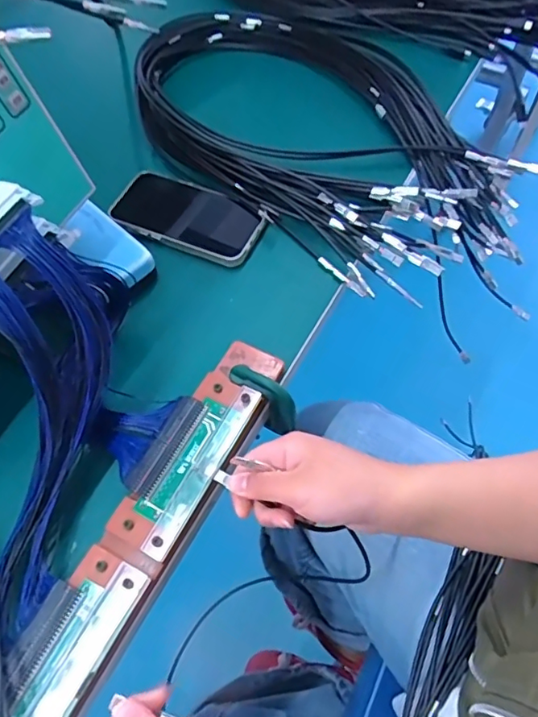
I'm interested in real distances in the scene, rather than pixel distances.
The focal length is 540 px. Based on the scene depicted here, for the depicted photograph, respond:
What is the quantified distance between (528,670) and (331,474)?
15.2 cm

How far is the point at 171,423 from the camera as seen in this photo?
40.6 cm

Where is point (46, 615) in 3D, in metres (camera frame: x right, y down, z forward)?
(-0.144, 0.165, 0.346)

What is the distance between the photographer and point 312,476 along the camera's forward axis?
35.3 cm

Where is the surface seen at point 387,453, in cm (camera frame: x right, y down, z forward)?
(11.7, 9.3, 52.8)

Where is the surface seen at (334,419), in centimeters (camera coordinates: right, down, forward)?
(6.7, 6.2, 54.4)

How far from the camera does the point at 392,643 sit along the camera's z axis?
52.0 cm

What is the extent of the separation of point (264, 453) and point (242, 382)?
6.6cm

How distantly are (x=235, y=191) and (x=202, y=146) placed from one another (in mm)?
59

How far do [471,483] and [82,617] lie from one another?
0.264 metres

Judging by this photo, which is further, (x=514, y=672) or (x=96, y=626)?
(x=96, y=626)

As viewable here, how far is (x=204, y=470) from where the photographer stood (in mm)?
389

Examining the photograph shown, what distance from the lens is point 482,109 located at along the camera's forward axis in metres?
1.511

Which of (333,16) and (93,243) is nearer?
(93,243)

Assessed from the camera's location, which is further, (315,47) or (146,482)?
(315,47)

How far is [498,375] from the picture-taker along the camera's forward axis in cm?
164.6

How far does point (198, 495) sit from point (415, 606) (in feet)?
0.836

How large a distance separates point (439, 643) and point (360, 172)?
439 mm

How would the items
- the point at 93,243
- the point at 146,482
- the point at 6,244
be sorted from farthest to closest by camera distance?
the point at 93,243 → the point at 146,482 → the point at 6,244

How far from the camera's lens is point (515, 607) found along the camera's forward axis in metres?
0.368

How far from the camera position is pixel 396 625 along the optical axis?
1.688ft

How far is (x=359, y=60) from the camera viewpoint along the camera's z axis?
60.1 cm

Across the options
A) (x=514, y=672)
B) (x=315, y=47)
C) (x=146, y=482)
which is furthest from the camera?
(x=315, y=47)
